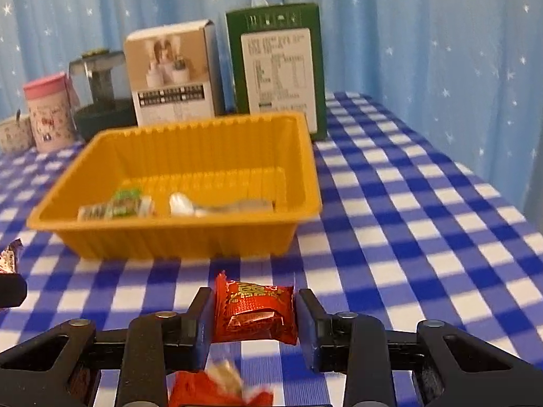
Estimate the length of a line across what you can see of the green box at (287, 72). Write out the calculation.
True size ~ 12.2 cm
Endpoints: (234, 77), (322, 70)
Apparent size = sqrt((322 - 234)**2 + (77 - 70)**2) = 88 px
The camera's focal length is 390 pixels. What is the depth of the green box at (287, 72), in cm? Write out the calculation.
Depth = focal length * true size / apparent size = 390 * 12.2 / 88 = 54.1 cm
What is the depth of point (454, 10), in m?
0.687
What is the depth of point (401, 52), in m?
0.772
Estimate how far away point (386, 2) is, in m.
0.725
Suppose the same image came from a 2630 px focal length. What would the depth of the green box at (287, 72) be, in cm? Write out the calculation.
Depth = focal length * true size / apparent size = 2630 * 12.2 / 88 = 364.6 cm
